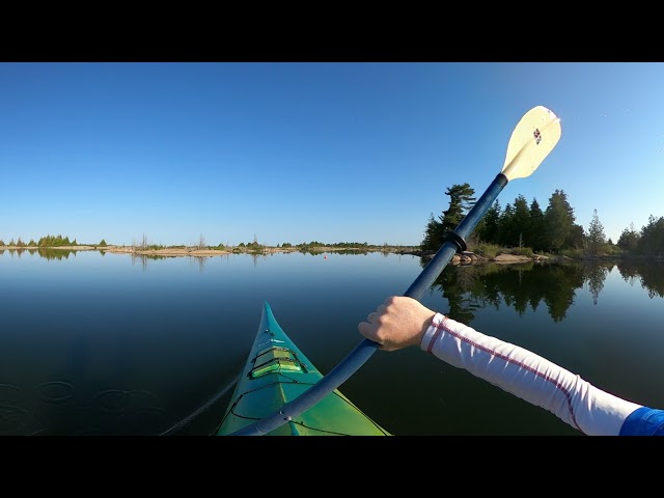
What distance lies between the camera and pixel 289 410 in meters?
0.87

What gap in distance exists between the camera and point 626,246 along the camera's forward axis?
1640 inches

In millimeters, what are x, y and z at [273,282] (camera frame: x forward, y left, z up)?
(20375, 3979, -2289)

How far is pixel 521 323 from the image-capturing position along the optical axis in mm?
9984

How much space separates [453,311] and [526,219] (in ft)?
119

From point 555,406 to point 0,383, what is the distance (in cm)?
920

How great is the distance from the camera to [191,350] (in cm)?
818

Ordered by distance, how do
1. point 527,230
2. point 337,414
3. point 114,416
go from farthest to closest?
1. point 527,230
2. point 114,416
3. point 337,414

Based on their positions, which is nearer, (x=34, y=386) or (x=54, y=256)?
(x=34, y=386)

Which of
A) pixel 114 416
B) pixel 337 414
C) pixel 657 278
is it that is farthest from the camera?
pixel 657 278

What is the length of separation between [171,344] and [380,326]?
9.54m

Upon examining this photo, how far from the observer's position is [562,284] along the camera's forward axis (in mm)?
17453

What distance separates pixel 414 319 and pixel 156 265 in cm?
3845

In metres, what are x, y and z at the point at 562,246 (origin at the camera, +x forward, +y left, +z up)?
(40.34, -31.03, 0.35)

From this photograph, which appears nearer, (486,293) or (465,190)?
(486,293)

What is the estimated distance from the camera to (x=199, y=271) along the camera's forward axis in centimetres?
2745

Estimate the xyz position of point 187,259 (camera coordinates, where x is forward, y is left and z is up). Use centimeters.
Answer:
(4303, 2075, -156)

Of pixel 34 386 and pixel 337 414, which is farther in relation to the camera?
pixel 34 386

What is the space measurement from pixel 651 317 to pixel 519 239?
3344 cm

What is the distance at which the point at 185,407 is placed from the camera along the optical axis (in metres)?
5.29

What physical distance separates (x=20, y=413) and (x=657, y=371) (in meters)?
12.2

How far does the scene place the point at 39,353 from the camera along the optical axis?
26.0 feet

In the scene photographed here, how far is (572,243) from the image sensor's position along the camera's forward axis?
133 ft
